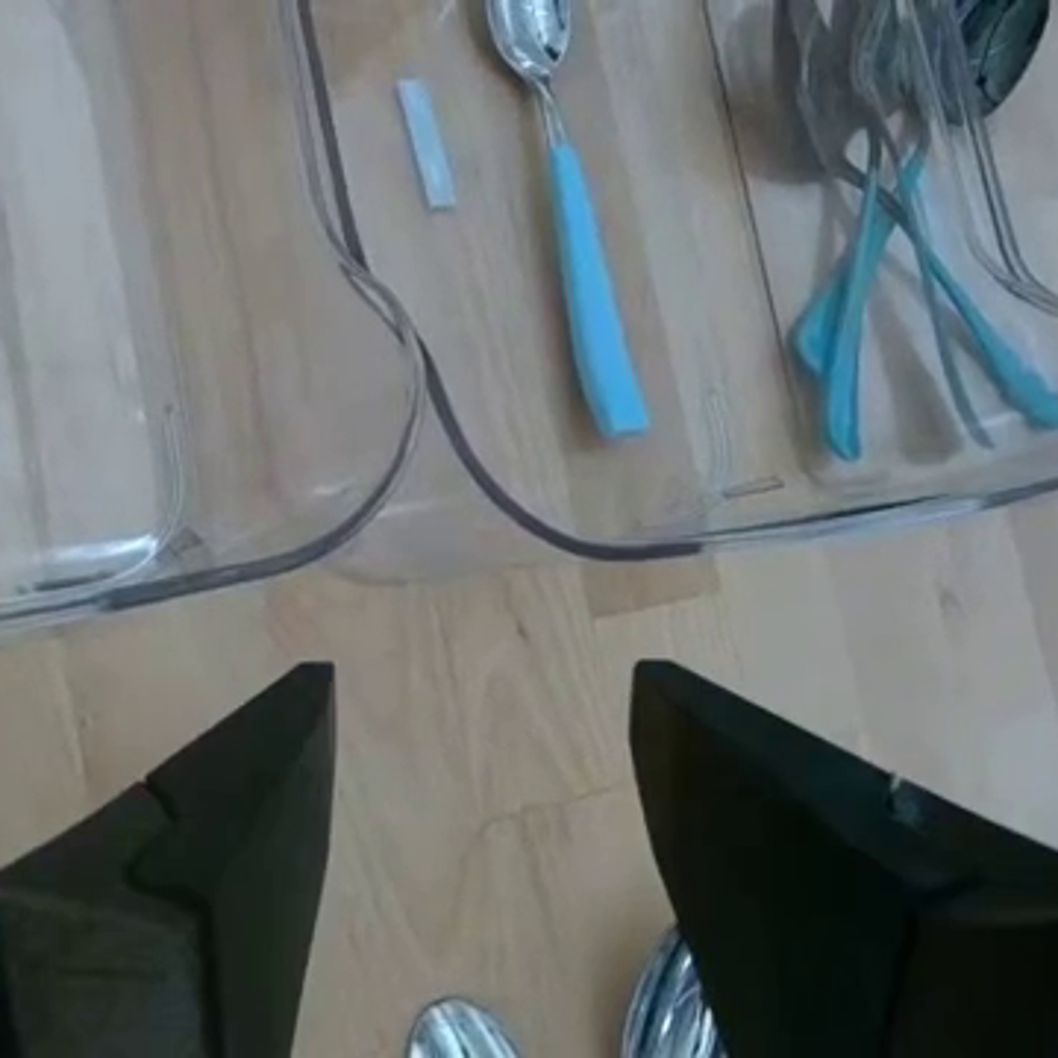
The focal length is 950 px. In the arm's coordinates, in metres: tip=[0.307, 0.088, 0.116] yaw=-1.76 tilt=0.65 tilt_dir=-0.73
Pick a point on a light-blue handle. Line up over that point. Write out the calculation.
Light-blue handle: at (603, 362)
Going straight down, the gripper lands at: (245, 705)
Offset right in the picture ≈ 0.103 m
Offset up in the picture ≈ 0.099 m
Picture right, in the arm's axes = (cos(yaw), sin(yaw)) = (cos(-1.76), sin(-1.76)) = (-0.188, -0.982)
Picture up, in the arm's axes = (-sin(yaw), cos(yaw)) = (0.982, -0.188)
Move = offset right · picture right + offset up · picture up = 0.103 · (-0.188, -0.982) + 0.099 · (0.982, -0.188) = (0.078, -0.120) m
Target = tip + move = (0.307, 0.088) + (0.078, -0.120) = (0.385, -0.032) m
Length of the move = √(0.078² + (-0.120)²) = 0.143 m
Lined up to begin with (within 0.02 m)? 0.143 ≥ 0.02, so no
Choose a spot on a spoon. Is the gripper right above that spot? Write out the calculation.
Spoon: at (533, 57)
Going straight down, the gripper lands at: (245, 705)
Offset right in the picture ≈ 0.084 m
Offset up in the picture ≈ 0.195 m
Picture right, in the arm's axes = (cos(yaw), sin(yaw)) = (cos(-1.76), sin(-1.76)) = (-0.188, -0.982)
Picture up, in the arm's axes = (-sin(yaw), cos(yaw)) = (0.982, -0.188)
Move = offset right · picture right + offset up · picture up = 0.084 · (-0.188, -0.982) + 0.195 · (0.982, -0.188) = (0.176, -0.119) m
Target = tip + move = (0.307, 0.088) + (0.176, -0.119) = (0.483, -0.031) m
Length of the move = √(0.176² + (-0.119)²) = 0.212 m
Lined up (within 0.02 m)? 0.212 ≥ 0.02, so no
